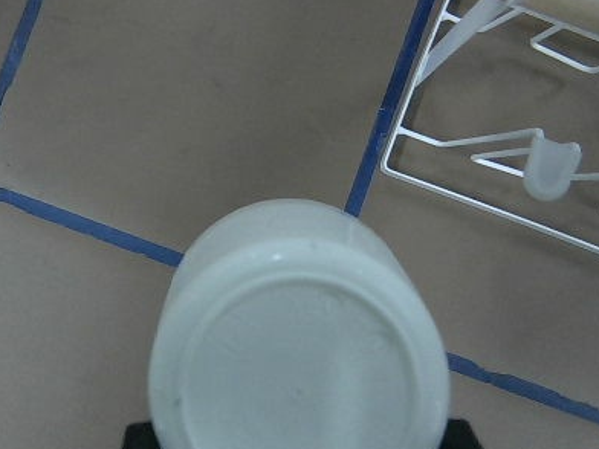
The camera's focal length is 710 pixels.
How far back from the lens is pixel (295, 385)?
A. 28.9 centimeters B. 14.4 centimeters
B
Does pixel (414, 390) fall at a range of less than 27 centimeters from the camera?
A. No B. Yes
B
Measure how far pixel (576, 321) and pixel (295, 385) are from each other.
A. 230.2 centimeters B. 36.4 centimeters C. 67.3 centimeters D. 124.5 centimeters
B
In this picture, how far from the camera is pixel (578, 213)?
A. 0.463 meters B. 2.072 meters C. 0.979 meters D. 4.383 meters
A
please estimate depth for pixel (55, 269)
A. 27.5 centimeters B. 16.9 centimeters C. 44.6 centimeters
C
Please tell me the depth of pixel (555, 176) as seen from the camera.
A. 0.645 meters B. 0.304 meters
B
